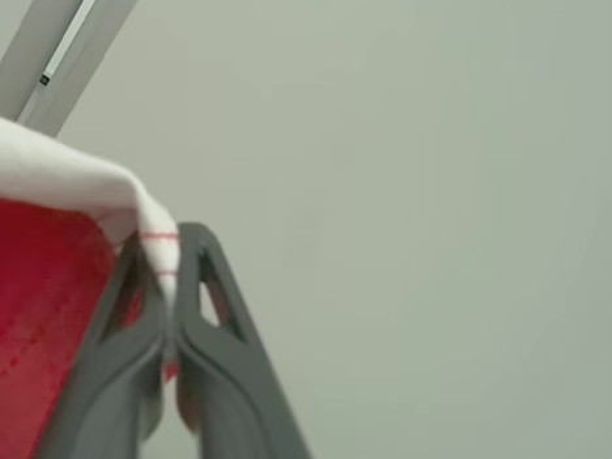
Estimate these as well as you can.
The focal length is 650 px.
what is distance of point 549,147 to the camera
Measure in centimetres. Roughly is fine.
About 59 centimetres.
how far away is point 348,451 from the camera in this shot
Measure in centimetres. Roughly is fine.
It's 66 centimetres away.
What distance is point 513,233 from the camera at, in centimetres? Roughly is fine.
Roughly 61 centimetres from the viewpoint.
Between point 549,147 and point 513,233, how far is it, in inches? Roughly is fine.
roughly 3 inches
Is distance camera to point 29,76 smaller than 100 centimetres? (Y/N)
Y.
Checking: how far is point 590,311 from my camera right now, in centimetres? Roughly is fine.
Point 590,311 sits about 64 centimetres away.
